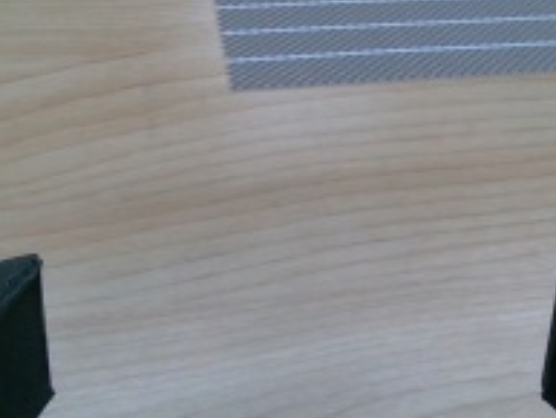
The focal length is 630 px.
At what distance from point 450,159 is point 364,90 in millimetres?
34

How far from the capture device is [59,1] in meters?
0.203

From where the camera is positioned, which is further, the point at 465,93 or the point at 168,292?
the point at 465,93

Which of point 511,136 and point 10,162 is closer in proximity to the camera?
point 10,162

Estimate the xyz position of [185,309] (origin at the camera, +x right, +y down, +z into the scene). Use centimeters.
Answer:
(-2.2, 2.4, 14.4)

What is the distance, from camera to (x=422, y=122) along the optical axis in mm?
187

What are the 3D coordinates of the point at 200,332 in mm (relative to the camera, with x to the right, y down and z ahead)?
(-18, 29, 141)

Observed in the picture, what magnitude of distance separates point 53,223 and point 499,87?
0.138 metres

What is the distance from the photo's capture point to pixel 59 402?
0.422ft

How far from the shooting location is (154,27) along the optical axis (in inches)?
7.85

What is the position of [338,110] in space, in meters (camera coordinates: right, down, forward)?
(0.017, -0.028, 0.186)

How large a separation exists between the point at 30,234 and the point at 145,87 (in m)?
0.057

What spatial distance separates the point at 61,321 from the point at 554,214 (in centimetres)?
13.0

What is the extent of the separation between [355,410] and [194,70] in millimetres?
110

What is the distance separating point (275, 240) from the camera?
0.518 feet

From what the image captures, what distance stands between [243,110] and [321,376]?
3.20 inches

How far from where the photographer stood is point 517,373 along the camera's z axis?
5.65 inches

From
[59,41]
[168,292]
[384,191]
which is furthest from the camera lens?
[59,41]

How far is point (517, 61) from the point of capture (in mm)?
206

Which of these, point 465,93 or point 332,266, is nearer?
point 332,266

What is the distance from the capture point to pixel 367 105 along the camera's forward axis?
18.8cm

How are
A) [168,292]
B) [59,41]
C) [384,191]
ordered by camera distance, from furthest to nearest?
[59,41] > [384,191] > [168,292]

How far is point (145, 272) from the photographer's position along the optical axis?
0.149m
